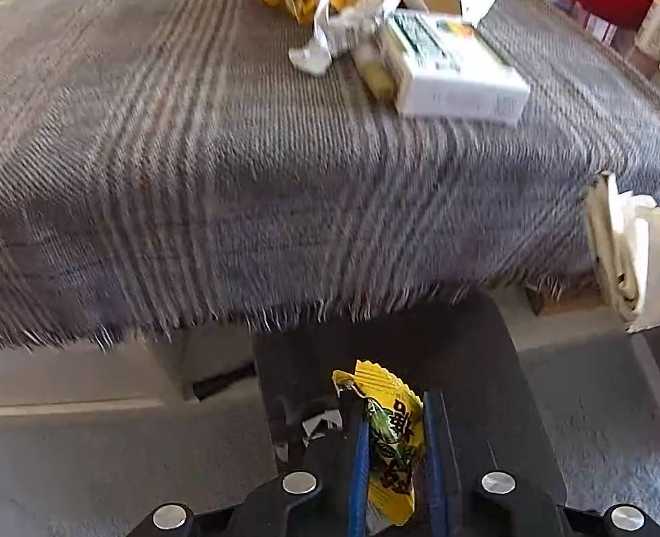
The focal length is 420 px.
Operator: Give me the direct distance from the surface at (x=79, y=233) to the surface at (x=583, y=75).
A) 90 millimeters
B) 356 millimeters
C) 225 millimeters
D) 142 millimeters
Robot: B
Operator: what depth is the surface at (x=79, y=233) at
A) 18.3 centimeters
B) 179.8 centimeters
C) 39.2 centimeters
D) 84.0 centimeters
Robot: A
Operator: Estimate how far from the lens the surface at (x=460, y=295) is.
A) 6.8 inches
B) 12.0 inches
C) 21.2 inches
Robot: B
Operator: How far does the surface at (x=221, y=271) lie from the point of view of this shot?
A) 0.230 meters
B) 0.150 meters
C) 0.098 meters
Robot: A
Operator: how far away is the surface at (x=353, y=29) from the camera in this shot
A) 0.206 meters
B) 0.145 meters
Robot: A
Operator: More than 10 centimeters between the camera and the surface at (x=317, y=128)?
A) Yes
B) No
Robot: A
